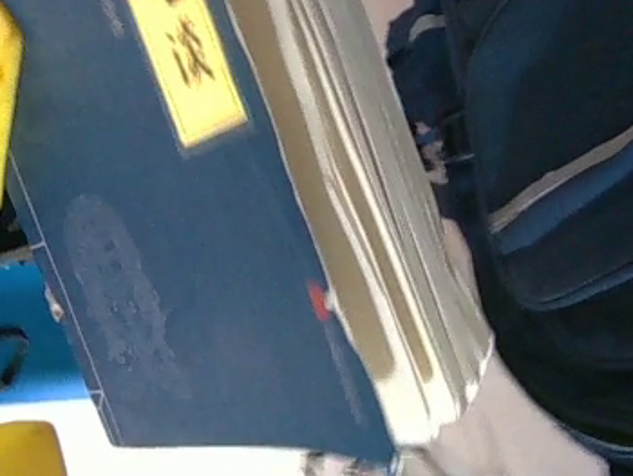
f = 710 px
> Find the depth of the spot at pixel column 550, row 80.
30.4 cm.
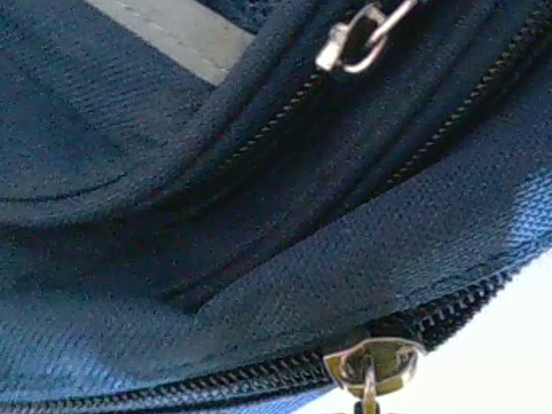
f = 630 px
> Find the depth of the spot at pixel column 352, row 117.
10.7 cm.
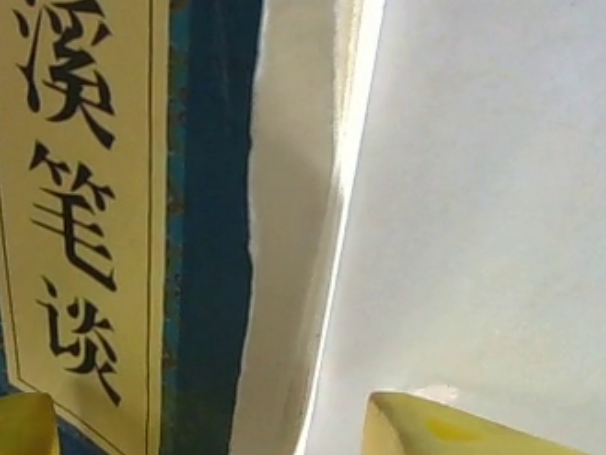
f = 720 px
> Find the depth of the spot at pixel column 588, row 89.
7.5 cm.
